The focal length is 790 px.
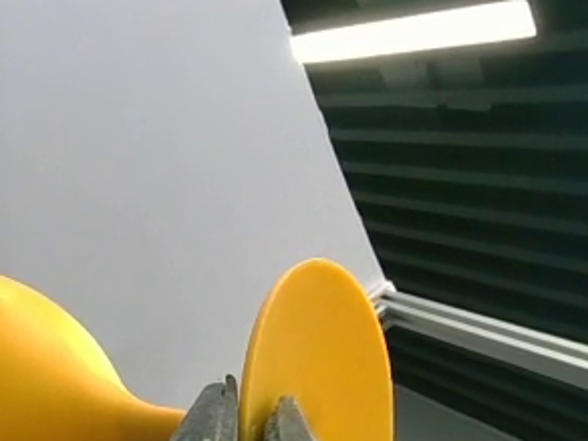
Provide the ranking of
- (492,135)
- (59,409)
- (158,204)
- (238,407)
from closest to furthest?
1. (238,407)
2. (59,409)
3. (158,204)
4. (492,135)

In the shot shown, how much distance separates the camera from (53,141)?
77.9 centimetres

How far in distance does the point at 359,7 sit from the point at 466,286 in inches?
54.53

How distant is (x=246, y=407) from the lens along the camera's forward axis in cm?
12.8

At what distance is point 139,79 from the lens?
825 millimetres

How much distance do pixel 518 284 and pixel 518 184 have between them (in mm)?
607

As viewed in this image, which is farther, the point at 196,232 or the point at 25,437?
the point at 196,232

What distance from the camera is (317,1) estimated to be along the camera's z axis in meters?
3.28

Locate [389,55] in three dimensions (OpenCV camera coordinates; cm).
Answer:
(34.3, -59.0, 295.3)

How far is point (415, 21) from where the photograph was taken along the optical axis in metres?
2.77

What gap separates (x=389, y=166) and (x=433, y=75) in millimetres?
581

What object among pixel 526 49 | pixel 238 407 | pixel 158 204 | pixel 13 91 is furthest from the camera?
pixel 526 49

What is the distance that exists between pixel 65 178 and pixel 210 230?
17.4cm

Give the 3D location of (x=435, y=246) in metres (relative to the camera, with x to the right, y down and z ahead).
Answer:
(0.660, 0.128, 3.731)

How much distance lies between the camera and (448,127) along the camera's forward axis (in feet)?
10.29

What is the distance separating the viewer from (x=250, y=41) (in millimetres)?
897

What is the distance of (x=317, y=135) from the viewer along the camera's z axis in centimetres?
96.1

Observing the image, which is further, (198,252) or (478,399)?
(478,399)

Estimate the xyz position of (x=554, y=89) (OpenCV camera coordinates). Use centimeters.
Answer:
(84.7, -42.0, 266.2)

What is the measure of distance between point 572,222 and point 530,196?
214mm

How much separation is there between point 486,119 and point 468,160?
0.771 ft

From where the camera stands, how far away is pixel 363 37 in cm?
299.0

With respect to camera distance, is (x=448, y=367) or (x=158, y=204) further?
(x=448, y=367)
